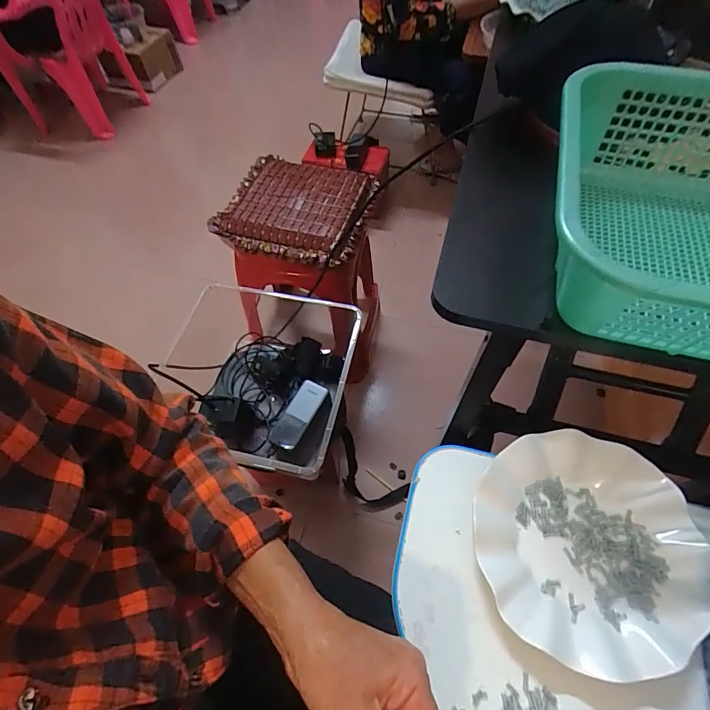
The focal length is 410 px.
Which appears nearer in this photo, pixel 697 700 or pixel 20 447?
pixel 20 447

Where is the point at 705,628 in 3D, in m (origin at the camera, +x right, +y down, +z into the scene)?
(0.262, 0.204, 0.305)

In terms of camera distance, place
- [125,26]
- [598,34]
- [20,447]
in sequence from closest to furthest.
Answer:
1. [20,447]
2. [598,34]
3. [125,26]

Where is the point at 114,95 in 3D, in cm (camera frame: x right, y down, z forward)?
(-114.1, -123.0, 193.6)

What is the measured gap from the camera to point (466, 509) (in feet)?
1.22

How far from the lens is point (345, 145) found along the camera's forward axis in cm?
145.1

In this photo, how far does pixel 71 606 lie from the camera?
0.910ft

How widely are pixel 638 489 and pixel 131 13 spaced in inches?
96.59

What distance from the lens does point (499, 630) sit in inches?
12.72

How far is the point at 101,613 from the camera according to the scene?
0.960 feet

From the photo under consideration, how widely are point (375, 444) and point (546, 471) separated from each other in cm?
106.2

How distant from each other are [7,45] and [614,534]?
229.7cm

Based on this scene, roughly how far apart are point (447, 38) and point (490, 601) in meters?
1.63

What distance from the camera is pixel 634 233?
42.2 centimetres

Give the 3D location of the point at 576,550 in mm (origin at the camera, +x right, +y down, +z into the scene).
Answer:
(190, 168, 350)

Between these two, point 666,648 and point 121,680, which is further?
point 666,648

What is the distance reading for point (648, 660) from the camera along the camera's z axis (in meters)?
0.30

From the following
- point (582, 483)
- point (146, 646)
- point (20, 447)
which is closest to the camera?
point (20, 447)

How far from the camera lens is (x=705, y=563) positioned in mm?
329

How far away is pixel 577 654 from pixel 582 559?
7.1 centimetres

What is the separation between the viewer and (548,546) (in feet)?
1.16

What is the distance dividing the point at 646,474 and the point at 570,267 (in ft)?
0.67

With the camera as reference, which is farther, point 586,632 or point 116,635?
point 586,632
